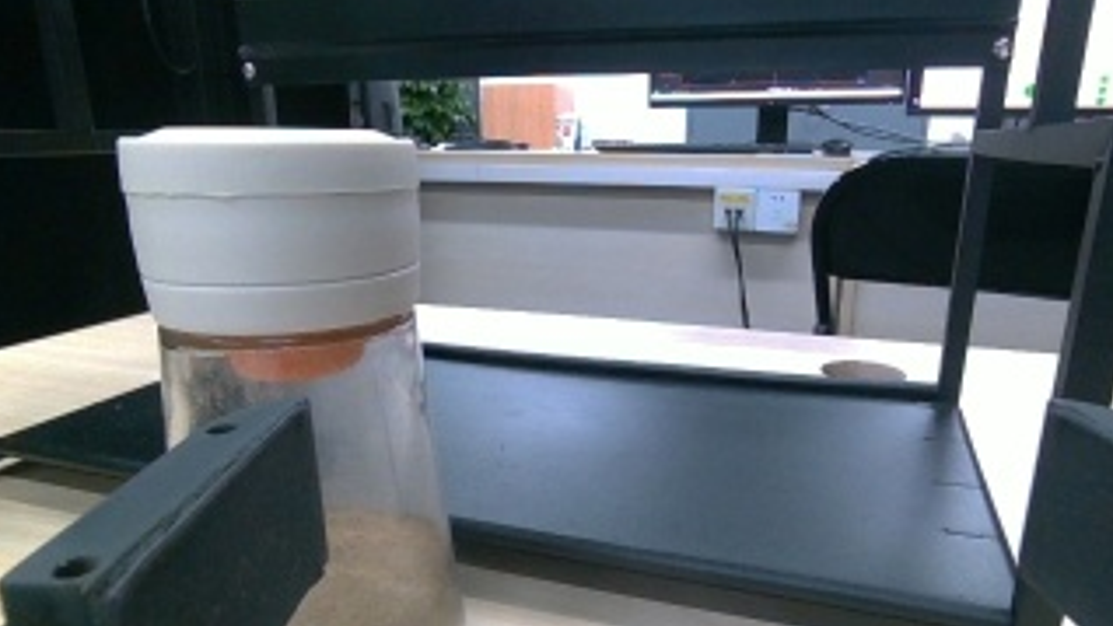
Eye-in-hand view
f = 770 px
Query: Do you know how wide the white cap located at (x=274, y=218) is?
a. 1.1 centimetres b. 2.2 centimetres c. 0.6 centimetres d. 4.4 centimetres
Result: d
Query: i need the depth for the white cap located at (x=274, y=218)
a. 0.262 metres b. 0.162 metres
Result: b
